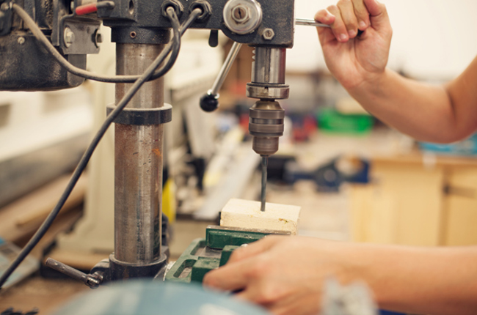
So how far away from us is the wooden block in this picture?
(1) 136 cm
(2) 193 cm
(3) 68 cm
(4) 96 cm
4

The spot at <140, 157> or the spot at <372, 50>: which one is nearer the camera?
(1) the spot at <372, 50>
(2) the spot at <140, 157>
2

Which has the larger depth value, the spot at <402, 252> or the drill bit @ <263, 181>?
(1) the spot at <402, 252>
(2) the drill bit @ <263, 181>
2

